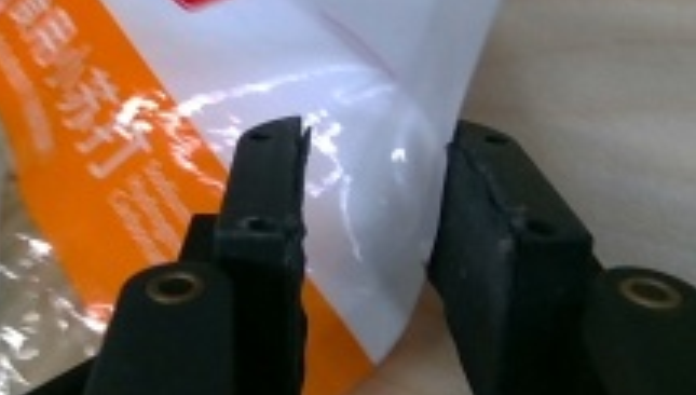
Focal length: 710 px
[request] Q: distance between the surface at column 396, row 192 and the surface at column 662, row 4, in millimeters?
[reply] roughly 65 millimeters
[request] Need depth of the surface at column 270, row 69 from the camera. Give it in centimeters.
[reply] roughly 12.4 centimeters
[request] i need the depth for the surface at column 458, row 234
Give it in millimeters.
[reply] roughly 88 millimeters
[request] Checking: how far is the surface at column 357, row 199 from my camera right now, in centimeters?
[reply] roughly 9.8 centimeters
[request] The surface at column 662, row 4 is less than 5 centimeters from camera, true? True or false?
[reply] false
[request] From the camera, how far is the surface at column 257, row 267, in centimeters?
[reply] roughly 7.3 centimeters
